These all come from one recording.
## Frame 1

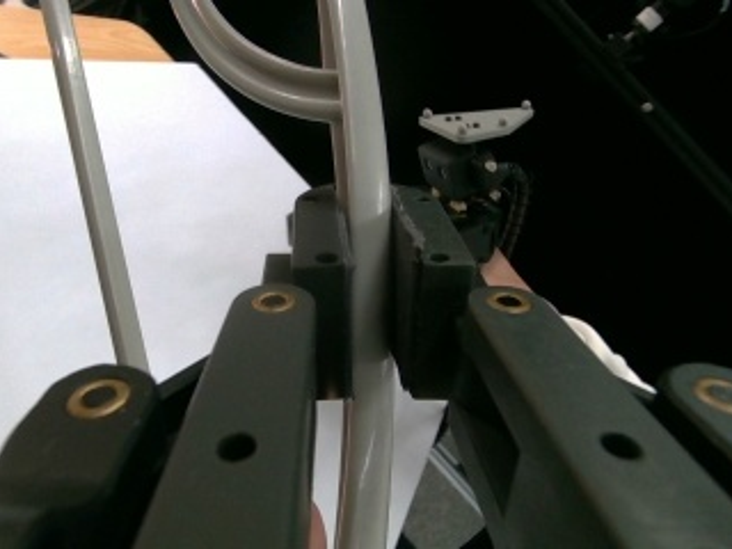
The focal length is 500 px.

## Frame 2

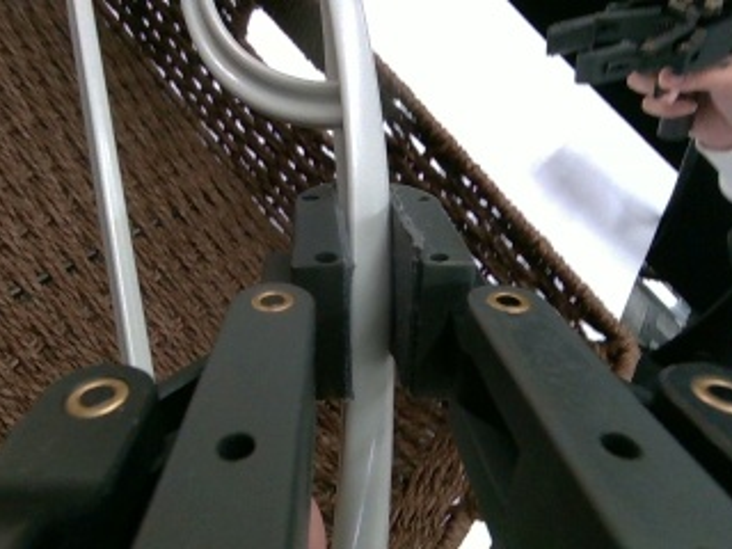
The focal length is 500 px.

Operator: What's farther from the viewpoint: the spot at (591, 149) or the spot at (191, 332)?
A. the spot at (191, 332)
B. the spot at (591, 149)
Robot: B
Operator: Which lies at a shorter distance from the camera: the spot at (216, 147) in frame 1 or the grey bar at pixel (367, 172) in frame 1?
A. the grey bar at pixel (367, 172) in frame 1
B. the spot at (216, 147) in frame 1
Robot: A
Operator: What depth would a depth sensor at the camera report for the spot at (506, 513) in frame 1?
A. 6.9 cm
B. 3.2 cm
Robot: A
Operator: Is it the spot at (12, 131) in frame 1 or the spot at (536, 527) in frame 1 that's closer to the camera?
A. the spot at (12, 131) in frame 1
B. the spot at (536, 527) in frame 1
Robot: B
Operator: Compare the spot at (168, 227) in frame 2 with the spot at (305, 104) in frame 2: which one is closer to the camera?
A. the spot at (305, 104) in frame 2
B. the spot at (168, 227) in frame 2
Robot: A
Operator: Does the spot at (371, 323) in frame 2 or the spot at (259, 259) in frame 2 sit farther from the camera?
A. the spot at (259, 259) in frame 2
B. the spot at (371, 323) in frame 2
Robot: A
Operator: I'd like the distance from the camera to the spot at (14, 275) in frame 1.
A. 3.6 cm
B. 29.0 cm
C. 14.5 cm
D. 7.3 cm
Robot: B
